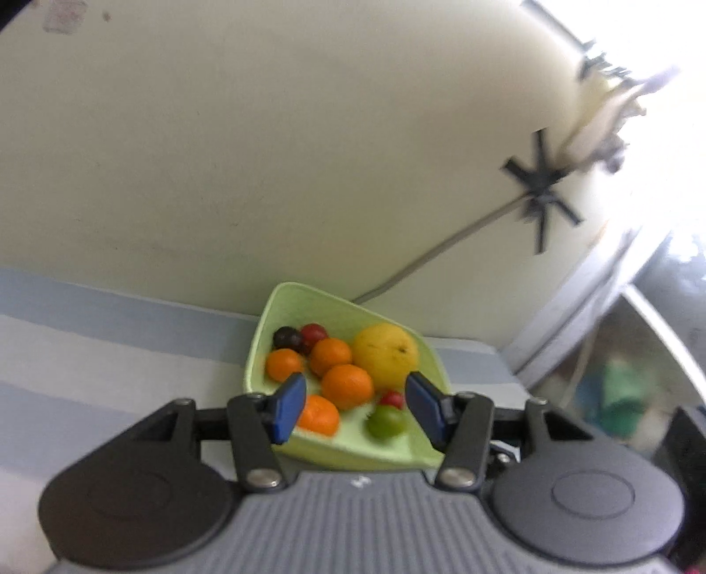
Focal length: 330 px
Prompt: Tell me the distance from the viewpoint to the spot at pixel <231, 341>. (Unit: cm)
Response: 27.4

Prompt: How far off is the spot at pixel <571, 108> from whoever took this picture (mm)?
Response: 275

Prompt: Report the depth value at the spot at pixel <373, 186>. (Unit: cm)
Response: 27.8

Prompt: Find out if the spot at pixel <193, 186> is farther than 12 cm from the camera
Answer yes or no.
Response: yes

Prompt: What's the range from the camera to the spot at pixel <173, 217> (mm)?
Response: 226

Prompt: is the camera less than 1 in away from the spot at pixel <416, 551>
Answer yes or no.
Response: no

